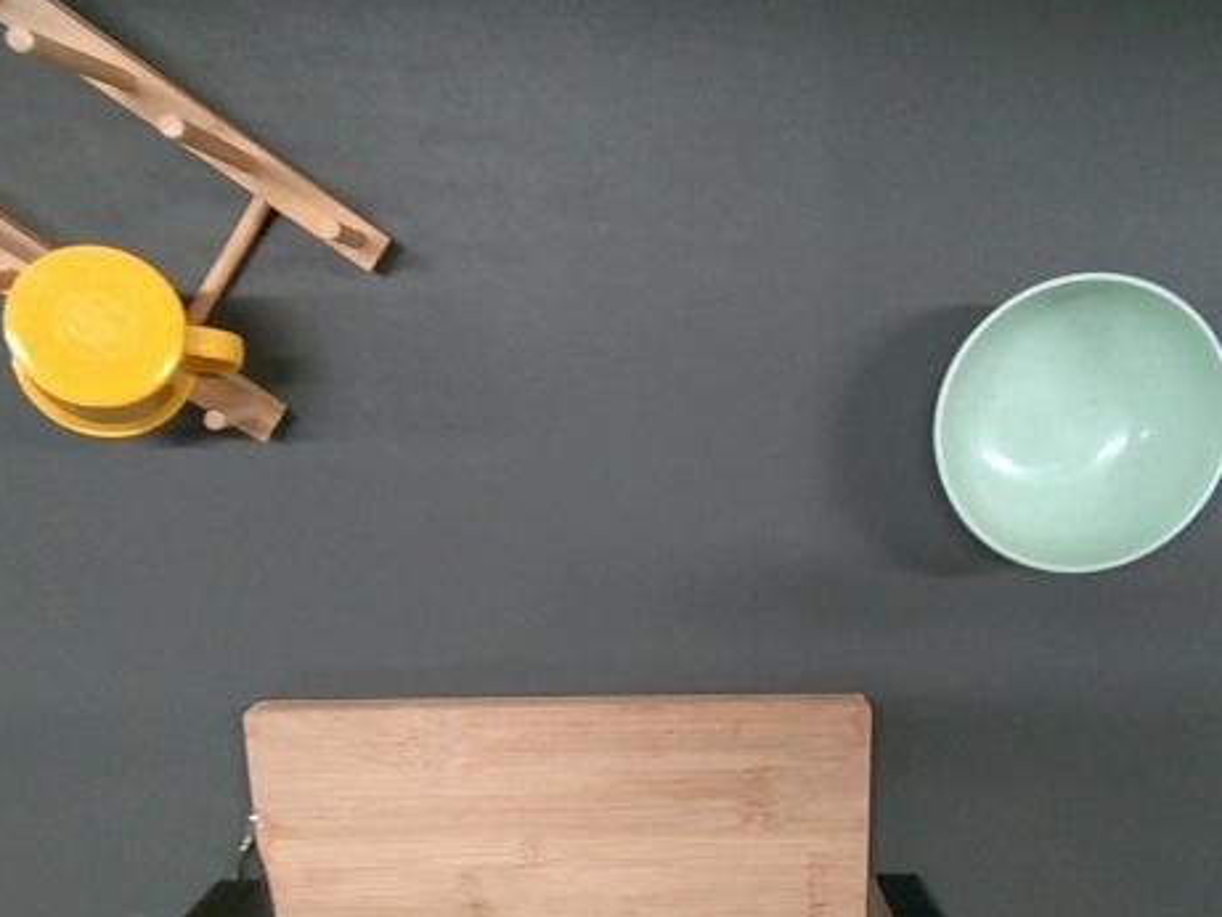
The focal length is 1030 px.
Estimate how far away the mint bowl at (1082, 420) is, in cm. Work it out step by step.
Physical size ~ 13.5 cm
Opposite edges: (1085, 274), (1085, 571)
Size in pixels = 571 - 274 = 297 px
Depth = focal length * physical size / size in pixels = 1030 * 13.5 / 297 = 46.8 cm
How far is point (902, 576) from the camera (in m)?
0.532
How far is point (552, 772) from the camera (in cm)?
54.5
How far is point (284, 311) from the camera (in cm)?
51.3
